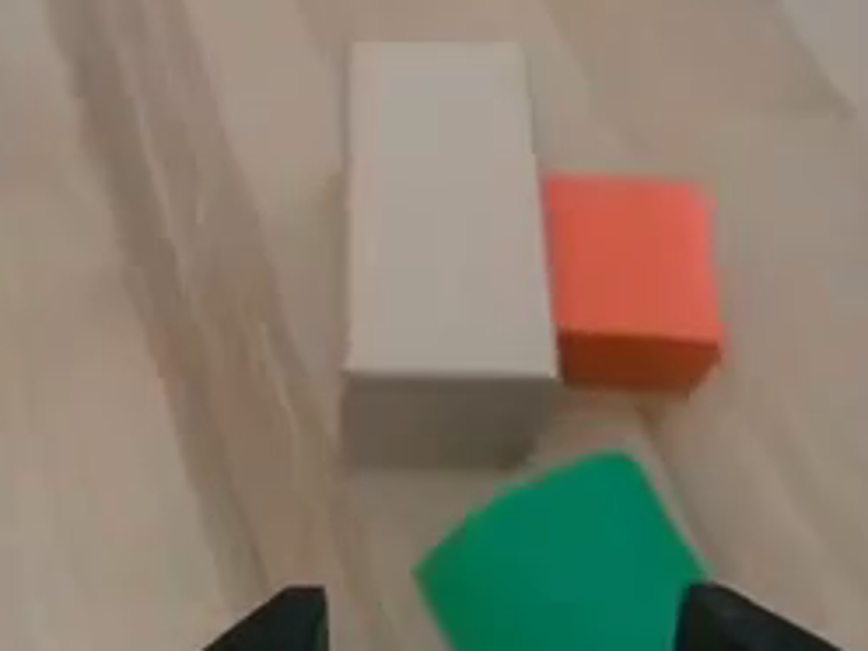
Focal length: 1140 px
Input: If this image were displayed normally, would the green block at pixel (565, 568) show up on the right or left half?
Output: Right.
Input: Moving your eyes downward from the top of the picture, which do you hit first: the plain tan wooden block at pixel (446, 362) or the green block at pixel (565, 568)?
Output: The plain tan wooden block.
